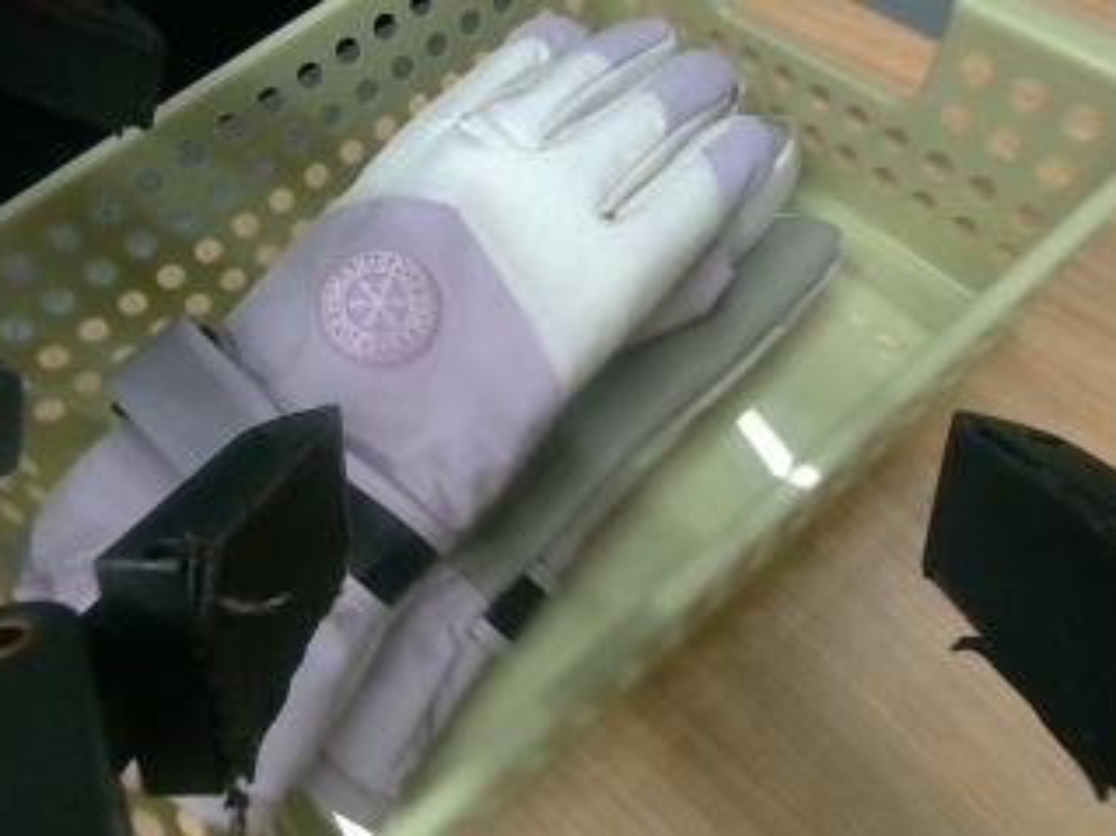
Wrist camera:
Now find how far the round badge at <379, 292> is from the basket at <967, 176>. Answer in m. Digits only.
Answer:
0.168
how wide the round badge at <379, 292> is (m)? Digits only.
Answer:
0.028
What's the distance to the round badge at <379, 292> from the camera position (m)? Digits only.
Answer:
0.187
